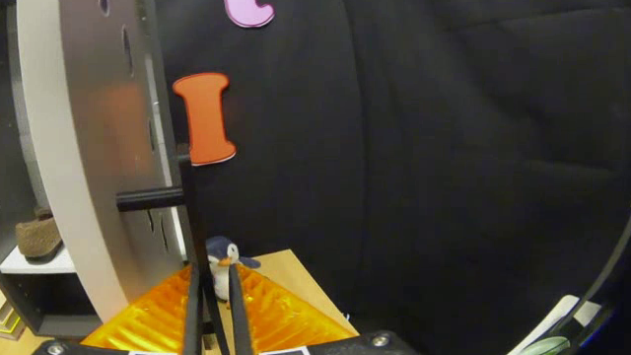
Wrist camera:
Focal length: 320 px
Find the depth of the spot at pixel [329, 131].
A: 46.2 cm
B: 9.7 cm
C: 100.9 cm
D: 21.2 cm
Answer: C
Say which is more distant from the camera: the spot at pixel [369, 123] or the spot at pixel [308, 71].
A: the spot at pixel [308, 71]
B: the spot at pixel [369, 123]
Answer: B
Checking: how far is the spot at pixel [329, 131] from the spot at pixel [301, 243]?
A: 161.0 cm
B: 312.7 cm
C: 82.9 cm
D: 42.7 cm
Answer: D
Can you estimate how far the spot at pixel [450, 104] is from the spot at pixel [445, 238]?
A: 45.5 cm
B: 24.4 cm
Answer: A
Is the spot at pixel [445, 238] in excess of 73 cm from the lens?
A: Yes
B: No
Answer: A
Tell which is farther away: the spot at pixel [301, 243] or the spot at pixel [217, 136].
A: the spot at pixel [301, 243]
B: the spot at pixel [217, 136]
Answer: A
